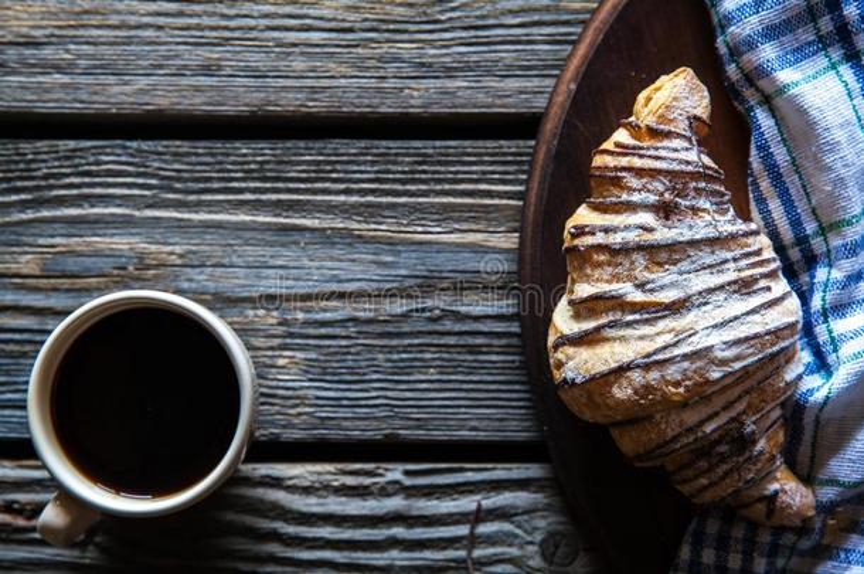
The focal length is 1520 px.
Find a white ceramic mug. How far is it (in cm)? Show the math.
Location: (70, 478)
Edges: (41, 535), (206, 311)
Size in the image = sqrt((206 - 41)^2 + (535 - 311)^2) = 278 px
Real size: about 9.9 cm
Depth = focal length * real size / size in the image = 1520 * 9.9 / 278 = 54.1 cm
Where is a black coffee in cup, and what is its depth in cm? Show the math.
Location: (145, 401)
Edges: (106, 489), (183, 315)
Size in the image = sqrt((183 - 106)^2 + (489 - 315)^2) = 190 px
Real size: about 6.9 cm
Depth = focal length * real size / size in the image = 1520 * 6.9 / 190 = 55.2 cm
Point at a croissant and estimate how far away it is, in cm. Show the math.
Location: (680, 315)
Edges: (638, 98), (744, 515)
Size in the image = sqrt((744 - 638)^2 + (515 - 98)^2) = 430 px
Real size: about 15.0 cm
Depth = focal length * real size / size in the image = 1520 * 15.0 / 430 = 53.0 cm
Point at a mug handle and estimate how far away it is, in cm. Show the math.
Location: (65, 519)
Edges: (38, 532), (92, 508)
Size in the image = sqrt((92 - 38)^2 + (532 - 508)^2) = 59 px
Real size: about 2.1 cm
Depth = focal length * real size / size in the image = 1520 * 2.1 / 59 = 54.1 cm
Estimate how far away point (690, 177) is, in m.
0.531
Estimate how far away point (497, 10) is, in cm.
59.9
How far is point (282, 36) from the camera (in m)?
0.601
